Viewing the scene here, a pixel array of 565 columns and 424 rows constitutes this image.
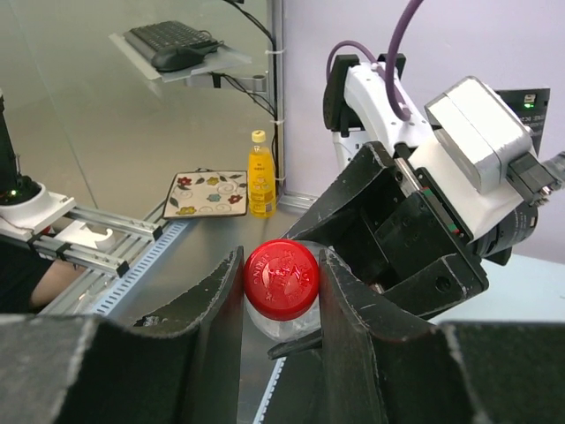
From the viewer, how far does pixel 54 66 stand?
1.264 metres

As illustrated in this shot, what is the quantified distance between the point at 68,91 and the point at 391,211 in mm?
1483

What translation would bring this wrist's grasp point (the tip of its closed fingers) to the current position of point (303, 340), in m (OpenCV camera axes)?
(0.011, 0.060, 0.060)

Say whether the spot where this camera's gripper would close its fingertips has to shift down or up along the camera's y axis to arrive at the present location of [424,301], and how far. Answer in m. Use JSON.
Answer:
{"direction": "down", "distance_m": 0.028}

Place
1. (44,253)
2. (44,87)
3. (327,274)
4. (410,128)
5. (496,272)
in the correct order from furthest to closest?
(44,87) > (44,253) > (496,272) > (410,128) > (327,274)

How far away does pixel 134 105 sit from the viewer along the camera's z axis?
115.3 cm

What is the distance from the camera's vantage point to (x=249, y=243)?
0.810 meters

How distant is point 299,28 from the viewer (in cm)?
70.4

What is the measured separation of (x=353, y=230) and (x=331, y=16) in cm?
58.4

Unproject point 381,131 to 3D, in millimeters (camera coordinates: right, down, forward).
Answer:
(103, -90, 373)

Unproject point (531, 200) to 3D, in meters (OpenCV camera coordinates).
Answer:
(0.104, -0.006, 0.144)

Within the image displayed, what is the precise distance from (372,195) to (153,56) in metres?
0.600

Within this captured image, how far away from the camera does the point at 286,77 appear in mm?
772

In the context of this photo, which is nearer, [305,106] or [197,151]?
[305,106]

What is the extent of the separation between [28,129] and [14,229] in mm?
971

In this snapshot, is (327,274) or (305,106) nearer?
(327,274)

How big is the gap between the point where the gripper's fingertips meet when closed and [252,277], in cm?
1.9

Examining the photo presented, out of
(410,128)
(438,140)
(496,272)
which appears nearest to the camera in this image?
(438,140)

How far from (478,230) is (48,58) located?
1566 mm

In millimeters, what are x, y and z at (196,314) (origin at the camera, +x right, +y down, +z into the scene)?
(-21, 23, 78)

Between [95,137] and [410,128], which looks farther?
[95,137]

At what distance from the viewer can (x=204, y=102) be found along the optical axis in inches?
37.25

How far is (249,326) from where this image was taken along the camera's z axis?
2.083 feet

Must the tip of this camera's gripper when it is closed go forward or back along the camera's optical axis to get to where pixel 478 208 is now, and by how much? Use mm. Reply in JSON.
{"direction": "forward", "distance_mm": 26}

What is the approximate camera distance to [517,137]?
13.6cm

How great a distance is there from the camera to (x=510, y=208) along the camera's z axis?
0.173 m

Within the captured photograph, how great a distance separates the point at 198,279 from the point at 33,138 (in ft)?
4.527
